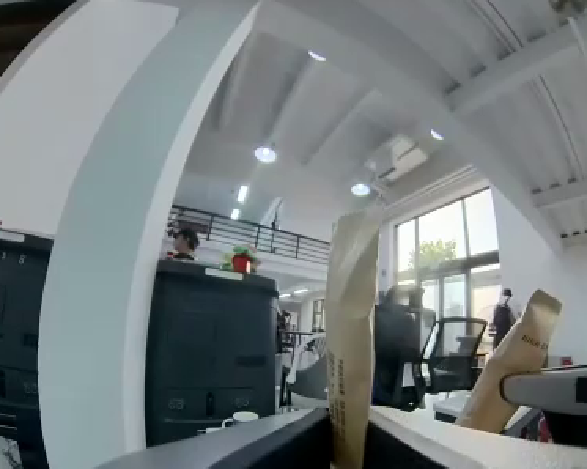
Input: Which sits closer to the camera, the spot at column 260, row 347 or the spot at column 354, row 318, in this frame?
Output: The spot at column 354, row 318
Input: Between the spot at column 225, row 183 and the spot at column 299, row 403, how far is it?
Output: 6.441 metres
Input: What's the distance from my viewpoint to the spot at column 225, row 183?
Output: 6.723 metres
